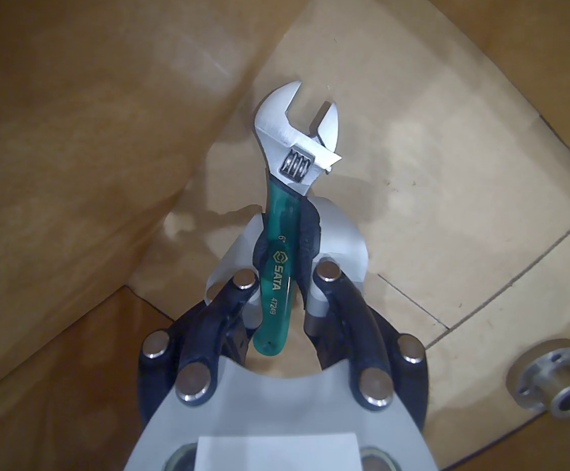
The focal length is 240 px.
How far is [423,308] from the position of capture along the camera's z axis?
0.139 meters

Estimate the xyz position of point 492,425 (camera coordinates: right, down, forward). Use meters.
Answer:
(0.153, 0.142, 0.167)

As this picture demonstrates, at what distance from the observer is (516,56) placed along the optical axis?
0.265 ft

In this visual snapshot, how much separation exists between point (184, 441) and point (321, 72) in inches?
5.13

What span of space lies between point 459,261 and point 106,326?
0.200 m

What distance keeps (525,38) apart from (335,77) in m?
0.072

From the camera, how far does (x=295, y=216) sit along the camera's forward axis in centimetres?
11.5

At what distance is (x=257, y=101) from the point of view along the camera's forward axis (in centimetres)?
10.8

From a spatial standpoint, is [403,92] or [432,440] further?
[432,440]

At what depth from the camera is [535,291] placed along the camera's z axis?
0.126 metres

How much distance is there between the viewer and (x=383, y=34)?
3.60 inches

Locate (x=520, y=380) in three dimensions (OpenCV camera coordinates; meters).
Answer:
(0.149, 0.093, 0.143)

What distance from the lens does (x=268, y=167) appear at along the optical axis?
0.113m

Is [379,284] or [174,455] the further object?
[379,284]

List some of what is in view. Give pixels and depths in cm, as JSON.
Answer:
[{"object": "wrench", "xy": [282, 213], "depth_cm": 11.4}, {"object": "box", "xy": [429, 161], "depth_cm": 10.9}]

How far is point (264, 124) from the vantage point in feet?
0.348

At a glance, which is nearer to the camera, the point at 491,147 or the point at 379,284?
the point at 491,147

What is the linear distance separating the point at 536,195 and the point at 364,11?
11.9cm
